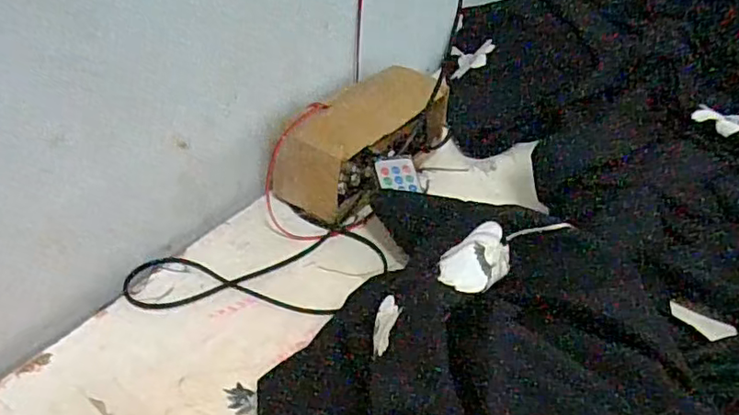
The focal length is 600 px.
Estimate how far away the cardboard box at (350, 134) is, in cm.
55.7
